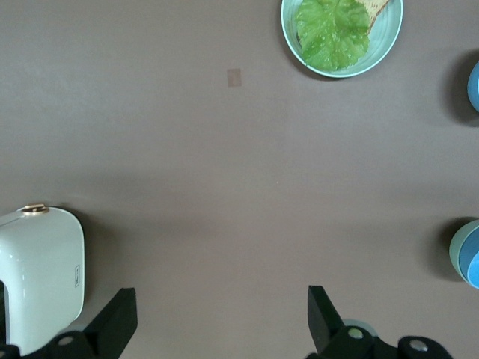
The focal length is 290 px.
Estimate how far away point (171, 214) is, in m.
0.543
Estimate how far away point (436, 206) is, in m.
0.544
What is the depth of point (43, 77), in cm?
49.8
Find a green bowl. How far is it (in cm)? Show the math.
Location: (455, 249)
Edge pixels: (464, 225), (464, 280)
Apparent size = 280 - 225 = 55 px
True size ≈ 9.9 cm
Depth = focal length × true size / apparent size = 290 × 9.9 / 55 = 52.2 cm
